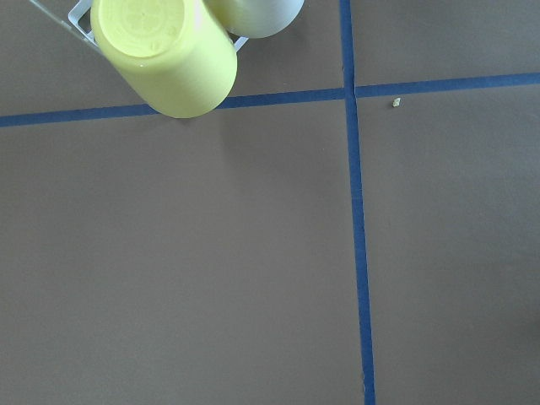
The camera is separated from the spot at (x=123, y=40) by 19 cm.
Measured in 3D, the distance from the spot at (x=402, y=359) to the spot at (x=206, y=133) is 27 cm.
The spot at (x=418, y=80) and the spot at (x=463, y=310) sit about 21 cm from each other.
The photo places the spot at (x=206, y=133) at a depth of 35 cm.
